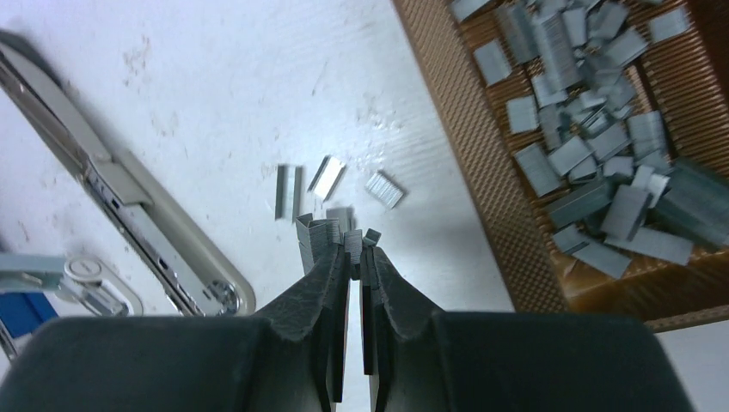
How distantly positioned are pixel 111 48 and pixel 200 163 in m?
0.110

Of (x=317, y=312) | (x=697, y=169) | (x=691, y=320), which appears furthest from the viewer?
(x=697, y=169)

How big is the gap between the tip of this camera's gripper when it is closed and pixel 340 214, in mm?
76

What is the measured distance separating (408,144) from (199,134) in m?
0.143

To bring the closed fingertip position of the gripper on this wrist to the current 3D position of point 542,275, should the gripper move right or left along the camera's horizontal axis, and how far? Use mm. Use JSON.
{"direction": "right", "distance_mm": 78}

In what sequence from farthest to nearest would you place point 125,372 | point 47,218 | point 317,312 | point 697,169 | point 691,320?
point 47,218, point 697,169, point 691,320, point 317,312, point 125,372

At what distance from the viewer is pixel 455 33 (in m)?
0.153

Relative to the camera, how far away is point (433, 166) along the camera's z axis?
0.684 feet

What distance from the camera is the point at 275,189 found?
0.240 metres

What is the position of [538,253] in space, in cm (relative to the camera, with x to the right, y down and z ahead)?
(7.3, 2.0, 15.3)

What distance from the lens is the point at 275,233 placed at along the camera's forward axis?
24.3 cm

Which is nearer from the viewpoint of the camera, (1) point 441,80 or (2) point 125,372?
(2) point 125,372

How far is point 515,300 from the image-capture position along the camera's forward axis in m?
0.158

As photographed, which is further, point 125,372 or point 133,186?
point 133,186

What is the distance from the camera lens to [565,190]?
0.184 m

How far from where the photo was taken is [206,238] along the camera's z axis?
260 millimetres

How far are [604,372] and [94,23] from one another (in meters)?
0.349

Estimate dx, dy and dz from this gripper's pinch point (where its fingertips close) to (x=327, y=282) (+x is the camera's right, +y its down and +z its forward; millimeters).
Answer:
(-6, 2, -50)

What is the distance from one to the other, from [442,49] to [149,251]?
0.706 ft

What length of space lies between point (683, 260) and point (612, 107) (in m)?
0.077

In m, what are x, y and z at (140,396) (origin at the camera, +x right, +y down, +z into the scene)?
(-0.017, 0.015, 0.029)

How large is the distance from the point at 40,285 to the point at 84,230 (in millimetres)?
48

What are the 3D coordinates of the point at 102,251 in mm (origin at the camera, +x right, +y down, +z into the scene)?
(-204, 37, 291)

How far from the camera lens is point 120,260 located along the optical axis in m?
0.287

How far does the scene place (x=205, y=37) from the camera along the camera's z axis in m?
0.242

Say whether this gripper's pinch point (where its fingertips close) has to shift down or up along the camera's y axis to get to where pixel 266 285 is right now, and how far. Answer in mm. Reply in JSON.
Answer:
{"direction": "down", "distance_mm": 36}
